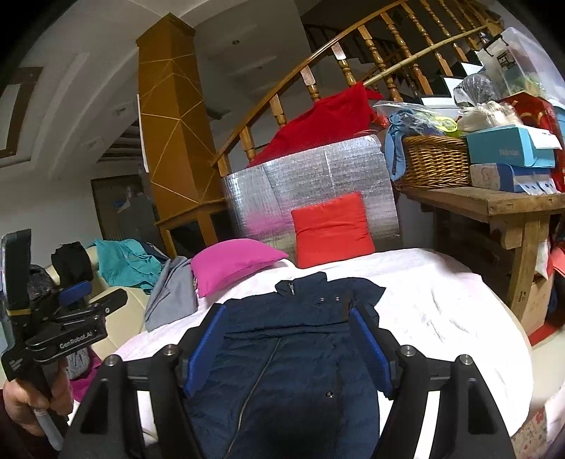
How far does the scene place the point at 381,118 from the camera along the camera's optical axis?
0.756 metres

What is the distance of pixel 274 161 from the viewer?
1204mm

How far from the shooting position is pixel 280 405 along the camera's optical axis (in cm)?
30.3

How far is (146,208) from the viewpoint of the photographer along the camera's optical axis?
4007mm

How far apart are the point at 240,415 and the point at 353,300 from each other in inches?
15.29

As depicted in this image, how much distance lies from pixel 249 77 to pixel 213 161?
2763 millimetres

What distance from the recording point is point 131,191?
12.616ft

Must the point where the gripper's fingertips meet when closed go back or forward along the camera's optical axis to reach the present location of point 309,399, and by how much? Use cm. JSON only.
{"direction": "forward", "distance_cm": 17.6}

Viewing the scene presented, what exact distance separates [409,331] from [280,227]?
1.027 m

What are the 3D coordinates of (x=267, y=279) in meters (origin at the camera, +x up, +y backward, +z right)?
(-0.128, -0.907, -0.076)

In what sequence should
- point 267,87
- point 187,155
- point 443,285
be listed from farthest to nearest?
point 267,87 > point 187,155 > point 443,285

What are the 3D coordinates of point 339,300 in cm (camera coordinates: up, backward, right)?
(-13.6, -55.2, 14.1)

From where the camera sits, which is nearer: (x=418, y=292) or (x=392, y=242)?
(x=418, y=292)

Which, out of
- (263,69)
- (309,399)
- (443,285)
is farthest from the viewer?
(263,69)

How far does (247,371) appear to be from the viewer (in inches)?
16.48

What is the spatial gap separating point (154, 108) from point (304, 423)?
1.759 m

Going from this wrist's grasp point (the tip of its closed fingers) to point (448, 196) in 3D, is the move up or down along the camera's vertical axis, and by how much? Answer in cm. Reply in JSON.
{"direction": "up", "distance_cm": 20.4}

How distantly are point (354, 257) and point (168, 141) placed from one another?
1296 millimetres

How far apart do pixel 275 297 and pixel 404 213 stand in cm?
88.5

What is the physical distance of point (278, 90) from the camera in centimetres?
112.1

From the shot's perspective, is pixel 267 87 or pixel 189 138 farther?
pixel 267 87

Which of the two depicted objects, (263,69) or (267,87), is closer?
(263,69)

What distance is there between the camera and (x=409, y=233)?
113.3 cm

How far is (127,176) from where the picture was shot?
390.0 cm

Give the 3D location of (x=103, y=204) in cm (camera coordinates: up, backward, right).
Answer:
(94.1, -331.7, -384.9)

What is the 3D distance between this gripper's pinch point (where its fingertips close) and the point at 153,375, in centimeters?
8.6

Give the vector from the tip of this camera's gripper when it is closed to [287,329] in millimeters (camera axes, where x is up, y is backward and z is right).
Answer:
(-166, -392, 2)
